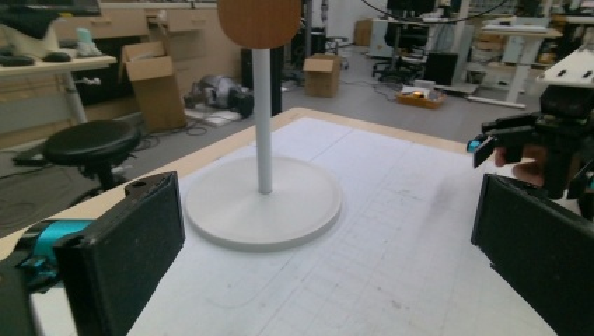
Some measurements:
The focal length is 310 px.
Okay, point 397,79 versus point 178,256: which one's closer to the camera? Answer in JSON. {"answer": "point 178,256"}
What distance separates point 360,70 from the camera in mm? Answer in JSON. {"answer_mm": 4285}
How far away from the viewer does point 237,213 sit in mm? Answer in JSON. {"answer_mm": 373}
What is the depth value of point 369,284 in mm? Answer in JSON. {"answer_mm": 296}
